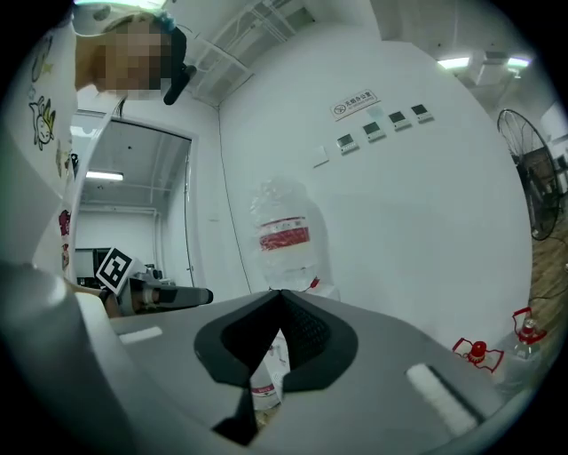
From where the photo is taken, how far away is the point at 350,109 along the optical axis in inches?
20.32

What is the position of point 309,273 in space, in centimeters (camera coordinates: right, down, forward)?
(9.5, 18.0, 48.2)

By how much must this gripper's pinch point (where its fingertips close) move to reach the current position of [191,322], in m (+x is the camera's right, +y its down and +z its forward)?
(-0.042, -0.002, -0.053)

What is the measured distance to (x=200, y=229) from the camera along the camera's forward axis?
102.0 cm

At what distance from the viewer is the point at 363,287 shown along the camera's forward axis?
50.1cm

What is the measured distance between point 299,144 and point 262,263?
65.9 cm

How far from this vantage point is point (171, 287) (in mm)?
146

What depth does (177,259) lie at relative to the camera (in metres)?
2.330

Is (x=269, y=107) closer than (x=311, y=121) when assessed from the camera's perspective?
No

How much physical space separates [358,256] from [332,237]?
0.143m

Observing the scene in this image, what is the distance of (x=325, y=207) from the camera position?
2.018 ft

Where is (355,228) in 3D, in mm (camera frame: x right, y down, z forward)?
(306, 15, 534)

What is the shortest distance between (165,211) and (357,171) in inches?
184.41

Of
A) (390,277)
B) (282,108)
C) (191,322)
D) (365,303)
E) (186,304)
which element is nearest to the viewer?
(191,322)

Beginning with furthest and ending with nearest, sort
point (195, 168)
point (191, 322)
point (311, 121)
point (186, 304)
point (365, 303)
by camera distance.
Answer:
point (195, 168), point (311, 121), point (365, 303), point (186, 304), point (191, 322)

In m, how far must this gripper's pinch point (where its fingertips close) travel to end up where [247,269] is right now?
0.903

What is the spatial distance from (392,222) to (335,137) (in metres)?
0.479

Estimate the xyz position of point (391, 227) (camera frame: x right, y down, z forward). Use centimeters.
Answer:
(42.6, 0.7, 44.6)

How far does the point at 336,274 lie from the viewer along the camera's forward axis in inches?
22.65

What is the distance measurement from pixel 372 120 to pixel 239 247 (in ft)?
3.699

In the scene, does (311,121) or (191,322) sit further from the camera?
(311,121)

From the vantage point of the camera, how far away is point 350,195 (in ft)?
1.795

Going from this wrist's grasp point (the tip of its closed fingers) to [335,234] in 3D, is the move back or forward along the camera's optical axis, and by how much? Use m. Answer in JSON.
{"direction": "forward", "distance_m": 0.478}

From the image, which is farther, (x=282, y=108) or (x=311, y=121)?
(x=282, y=108)

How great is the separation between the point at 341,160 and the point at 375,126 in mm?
234

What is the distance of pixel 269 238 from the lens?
1.588ft

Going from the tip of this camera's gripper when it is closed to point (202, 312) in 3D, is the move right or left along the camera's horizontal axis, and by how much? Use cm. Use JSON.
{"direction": "left", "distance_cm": 4.1}
